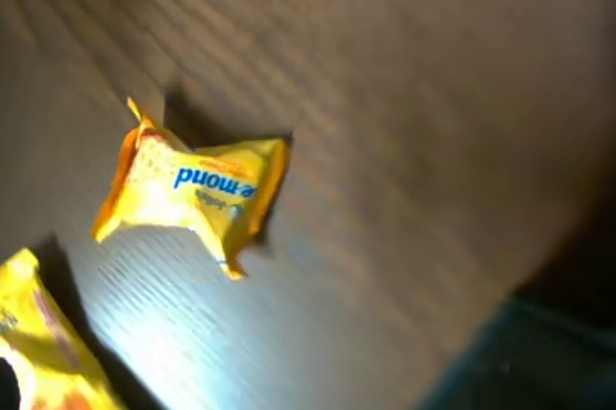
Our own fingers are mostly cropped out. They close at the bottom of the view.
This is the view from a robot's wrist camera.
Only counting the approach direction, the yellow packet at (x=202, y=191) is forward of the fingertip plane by 10.7 cm.
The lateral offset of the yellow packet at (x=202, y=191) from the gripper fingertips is 1.4 cm to the left.
